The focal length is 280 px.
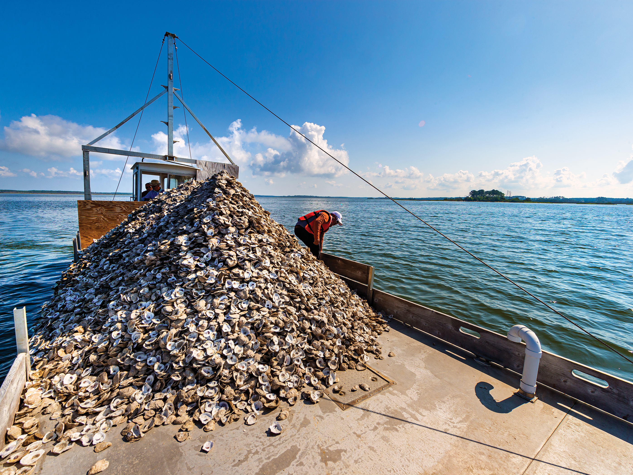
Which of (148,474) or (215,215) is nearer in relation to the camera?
(148,474)

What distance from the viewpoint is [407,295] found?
10107 millimetres

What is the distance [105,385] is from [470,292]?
10961 mm

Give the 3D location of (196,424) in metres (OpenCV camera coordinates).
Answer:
(-1.34, 2.08, 3.06)

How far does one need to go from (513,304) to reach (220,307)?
33.1 ft

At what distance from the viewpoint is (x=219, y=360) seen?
344cm

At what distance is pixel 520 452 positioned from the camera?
9.34 ft

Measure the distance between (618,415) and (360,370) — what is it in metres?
3.00

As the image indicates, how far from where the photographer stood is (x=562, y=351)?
277 inches

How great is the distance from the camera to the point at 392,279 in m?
11.9

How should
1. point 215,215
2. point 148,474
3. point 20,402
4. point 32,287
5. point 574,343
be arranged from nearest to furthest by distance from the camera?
point 148,474 → point 20,402 → point 215,215 → point 574,343 → point 32,287

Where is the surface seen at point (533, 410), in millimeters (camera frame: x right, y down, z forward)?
(2652, 2119, 3427)

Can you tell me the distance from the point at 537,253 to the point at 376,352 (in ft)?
61.9

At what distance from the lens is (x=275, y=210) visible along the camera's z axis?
207ft

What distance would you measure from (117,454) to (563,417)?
4886 mm

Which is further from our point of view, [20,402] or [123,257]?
[123,257]

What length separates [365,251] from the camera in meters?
17.7

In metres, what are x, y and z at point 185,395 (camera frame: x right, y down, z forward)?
(-1.54, 1.86, 3.24)

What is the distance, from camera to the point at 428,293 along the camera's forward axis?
1038cm

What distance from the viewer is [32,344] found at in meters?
4.07

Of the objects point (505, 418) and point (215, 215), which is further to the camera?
point (215, 215)

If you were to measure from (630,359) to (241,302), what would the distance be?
9311 millimetres

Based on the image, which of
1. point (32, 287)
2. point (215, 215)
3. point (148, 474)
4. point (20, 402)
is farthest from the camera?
point (32, 287)
